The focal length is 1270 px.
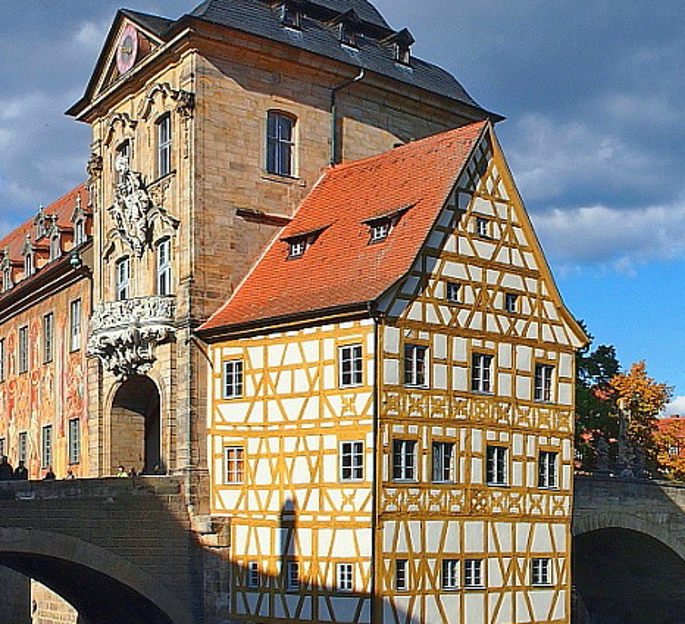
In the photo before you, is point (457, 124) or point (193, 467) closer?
point (193, 467)

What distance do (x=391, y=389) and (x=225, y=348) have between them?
500cm

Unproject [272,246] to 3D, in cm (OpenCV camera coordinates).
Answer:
(-168, -157, 3047)

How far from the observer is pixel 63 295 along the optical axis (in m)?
39.2

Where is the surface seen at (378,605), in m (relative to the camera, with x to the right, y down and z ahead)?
(0.68, 5.64, 24.72)

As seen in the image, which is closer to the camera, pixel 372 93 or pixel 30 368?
pixel 372 93

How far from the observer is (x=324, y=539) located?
25.7 metres

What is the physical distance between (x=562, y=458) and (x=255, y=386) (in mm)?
7178

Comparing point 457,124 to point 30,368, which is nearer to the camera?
point 457,124

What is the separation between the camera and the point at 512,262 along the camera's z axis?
28304 millimetres

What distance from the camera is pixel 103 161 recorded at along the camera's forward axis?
34.6 m

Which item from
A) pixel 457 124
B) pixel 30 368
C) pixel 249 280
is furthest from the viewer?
pixel 30 368

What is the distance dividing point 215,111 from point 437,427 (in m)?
9.63

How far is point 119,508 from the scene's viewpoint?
2726 cm

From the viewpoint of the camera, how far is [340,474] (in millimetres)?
25498

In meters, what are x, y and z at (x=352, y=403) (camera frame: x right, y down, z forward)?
(0.18, 1.82, 25.50)

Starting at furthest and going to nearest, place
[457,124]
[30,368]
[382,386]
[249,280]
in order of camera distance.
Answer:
[30,368] → [457,124] → [249,280] → [382,386]

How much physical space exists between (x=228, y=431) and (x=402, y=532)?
516 cm

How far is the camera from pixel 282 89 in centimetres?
3155

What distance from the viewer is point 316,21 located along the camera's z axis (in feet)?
111

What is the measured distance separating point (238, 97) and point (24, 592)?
16.8 meters

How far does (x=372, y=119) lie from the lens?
110ft

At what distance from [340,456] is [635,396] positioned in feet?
83.6
